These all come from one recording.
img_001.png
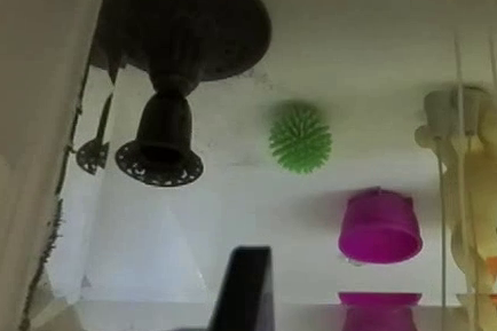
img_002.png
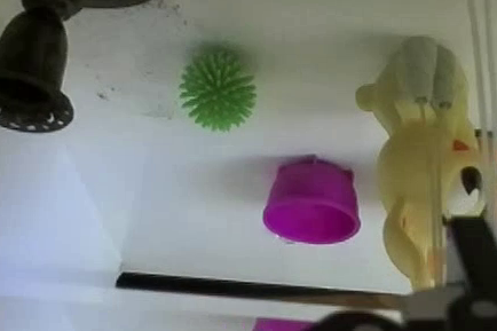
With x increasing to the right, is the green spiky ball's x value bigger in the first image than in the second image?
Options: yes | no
yes
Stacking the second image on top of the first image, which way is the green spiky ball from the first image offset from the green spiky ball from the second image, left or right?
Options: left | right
right
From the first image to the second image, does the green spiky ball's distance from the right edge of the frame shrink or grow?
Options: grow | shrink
grow
